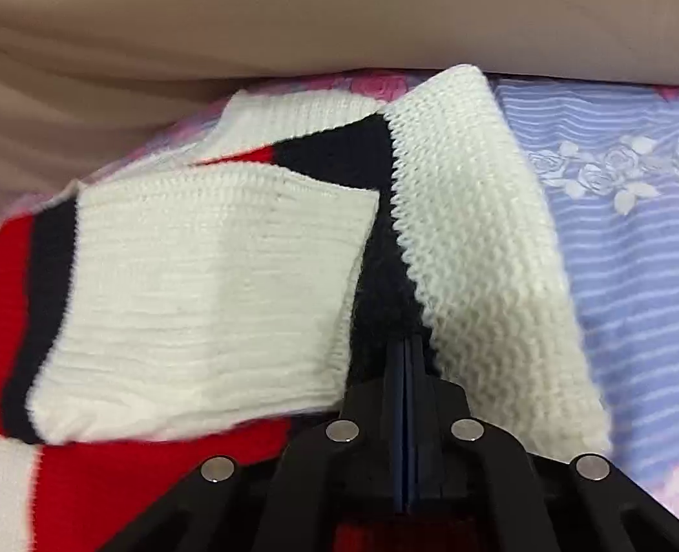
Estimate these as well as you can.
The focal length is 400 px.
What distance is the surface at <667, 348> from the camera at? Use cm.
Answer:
Roughly 9 cm.
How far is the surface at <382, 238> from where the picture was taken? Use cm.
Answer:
Roughly 14 cm.
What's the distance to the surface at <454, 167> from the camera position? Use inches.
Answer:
Roughly 5 in.
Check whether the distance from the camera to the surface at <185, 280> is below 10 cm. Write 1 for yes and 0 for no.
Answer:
0
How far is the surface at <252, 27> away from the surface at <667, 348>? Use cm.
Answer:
Roughly 25 cm.
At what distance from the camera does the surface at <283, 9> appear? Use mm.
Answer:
Roughly 182 mm.
